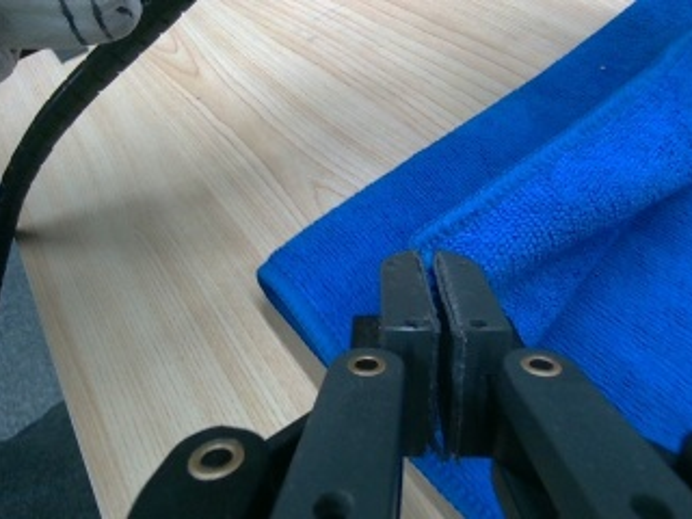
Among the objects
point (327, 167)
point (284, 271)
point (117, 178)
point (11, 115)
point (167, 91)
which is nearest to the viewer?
point (284, 271)

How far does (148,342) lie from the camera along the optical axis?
190 mm

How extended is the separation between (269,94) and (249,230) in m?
0.10

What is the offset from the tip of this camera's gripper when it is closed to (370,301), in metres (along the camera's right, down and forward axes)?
(-0.009, 0.009, 0.055)

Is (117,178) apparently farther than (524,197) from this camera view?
Yes

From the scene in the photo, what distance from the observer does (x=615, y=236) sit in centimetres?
16.4

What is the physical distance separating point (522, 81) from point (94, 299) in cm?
22.8

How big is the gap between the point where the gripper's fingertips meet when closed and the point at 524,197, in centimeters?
5.7

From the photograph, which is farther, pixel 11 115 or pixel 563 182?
pixel 11 115

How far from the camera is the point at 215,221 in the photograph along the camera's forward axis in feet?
0.73

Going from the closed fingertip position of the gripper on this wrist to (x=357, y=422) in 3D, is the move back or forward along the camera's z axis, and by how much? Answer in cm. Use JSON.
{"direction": "back", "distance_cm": 5.3}

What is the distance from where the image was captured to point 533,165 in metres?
0.15

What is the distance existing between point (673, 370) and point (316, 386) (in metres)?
0.11

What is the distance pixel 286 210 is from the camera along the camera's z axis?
0.22 metres

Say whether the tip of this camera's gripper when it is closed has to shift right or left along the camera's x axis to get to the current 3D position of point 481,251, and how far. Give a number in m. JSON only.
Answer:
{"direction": "right", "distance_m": 0.023}

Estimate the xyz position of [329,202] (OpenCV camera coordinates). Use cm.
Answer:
(-0.7, -2.6, 21.3)

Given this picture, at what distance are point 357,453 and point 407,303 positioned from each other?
3.6cm

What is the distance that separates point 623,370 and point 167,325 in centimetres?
16.4

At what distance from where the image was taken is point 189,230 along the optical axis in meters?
0.22

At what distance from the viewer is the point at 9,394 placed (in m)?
0.95

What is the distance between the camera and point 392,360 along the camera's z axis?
0.07 m

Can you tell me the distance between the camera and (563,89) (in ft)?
0.70

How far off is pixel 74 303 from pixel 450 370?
190 millimetres

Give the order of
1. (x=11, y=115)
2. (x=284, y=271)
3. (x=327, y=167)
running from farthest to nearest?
(x=11, y=115), (x=327, y=167), (x=284, y=271)

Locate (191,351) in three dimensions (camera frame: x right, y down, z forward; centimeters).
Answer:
(-5.8, 3.5, 18.3)

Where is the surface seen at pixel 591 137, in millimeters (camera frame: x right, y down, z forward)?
(85, -42, 156)

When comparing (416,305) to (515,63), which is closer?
(416,305)
